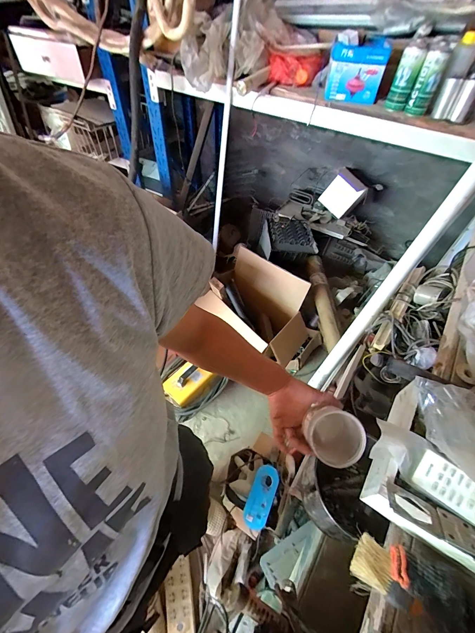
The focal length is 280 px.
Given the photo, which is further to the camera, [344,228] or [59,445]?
[344,228]

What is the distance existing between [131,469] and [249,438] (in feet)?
3.818

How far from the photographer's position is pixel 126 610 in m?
0.291

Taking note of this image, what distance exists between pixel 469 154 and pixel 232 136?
4.611ft

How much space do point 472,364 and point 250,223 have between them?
5.167ft

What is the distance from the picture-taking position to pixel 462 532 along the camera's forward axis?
30.2 centimetres

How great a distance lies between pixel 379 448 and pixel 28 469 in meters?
0.359

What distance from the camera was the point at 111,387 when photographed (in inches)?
7.16

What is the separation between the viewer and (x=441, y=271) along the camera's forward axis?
2.976 ft

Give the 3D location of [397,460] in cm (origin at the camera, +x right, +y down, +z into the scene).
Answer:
(19.7, 17.8, 34.7)

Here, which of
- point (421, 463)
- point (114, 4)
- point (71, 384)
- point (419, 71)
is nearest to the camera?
point (71, 384)

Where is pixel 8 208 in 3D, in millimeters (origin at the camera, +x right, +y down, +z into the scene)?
(-111, -52, 136)

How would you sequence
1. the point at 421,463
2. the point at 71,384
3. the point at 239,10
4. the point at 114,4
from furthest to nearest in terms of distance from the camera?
1. the point at 114,4
2. the point at 239,10
3. the point at 421,463
4. the point at 71,384

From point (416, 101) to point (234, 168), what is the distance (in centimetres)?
125.7

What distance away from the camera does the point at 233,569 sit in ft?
3.204

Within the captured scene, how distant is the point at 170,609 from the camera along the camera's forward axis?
0.915m

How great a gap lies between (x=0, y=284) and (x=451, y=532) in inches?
17.77

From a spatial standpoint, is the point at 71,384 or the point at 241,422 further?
the point at 241,422

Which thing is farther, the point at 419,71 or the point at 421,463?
the point at 419,71

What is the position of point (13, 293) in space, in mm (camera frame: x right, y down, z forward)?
(-109, -11, 136)

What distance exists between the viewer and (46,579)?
0.179 m

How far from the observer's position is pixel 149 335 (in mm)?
205

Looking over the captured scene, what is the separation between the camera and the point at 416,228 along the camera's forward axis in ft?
5.083
